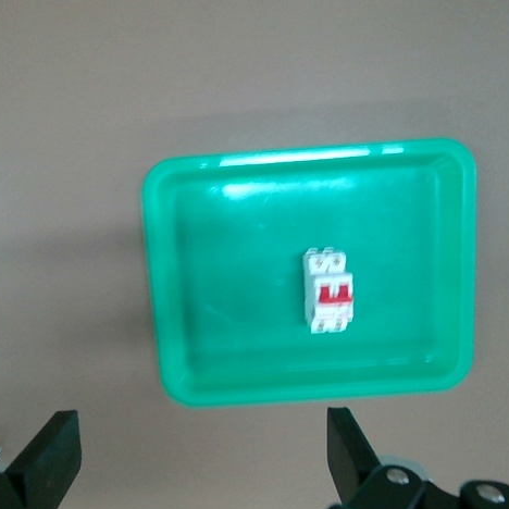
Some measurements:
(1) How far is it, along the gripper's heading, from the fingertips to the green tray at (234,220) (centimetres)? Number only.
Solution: 29.8
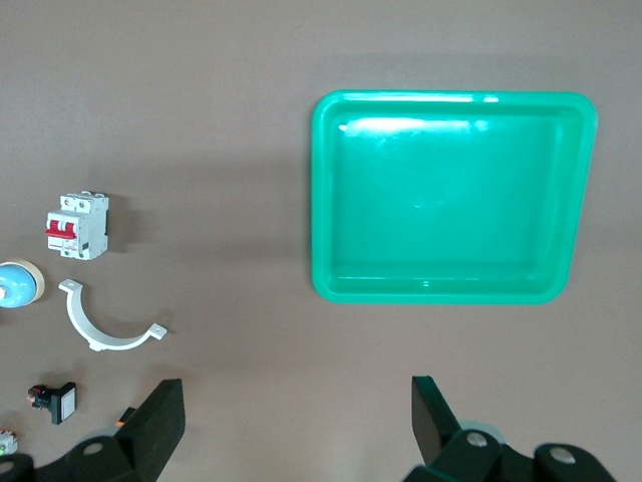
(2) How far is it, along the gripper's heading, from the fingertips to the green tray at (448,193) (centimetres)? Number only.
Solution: 34.7
